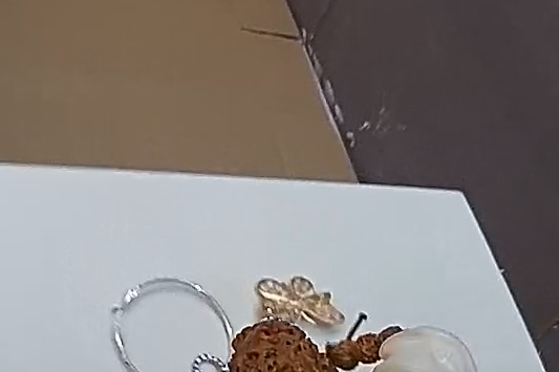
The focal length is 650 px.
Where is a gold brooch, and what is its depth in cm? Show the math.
Location: (297, 300)
Edges: (256, 292), (334, 305)
Size in pixels = sqrt((334 - 256)^2 + (305 - 292)^2) = 79 px
Real size: about 3.7 cm
Distance from the camera = focal length * real size / size in pixels = 650 * 3.7 / 79 = 30.4 cm
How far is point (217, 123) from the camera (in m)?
1.014
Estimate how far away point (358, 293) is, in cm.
31.8
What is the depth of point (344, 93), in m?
1.137
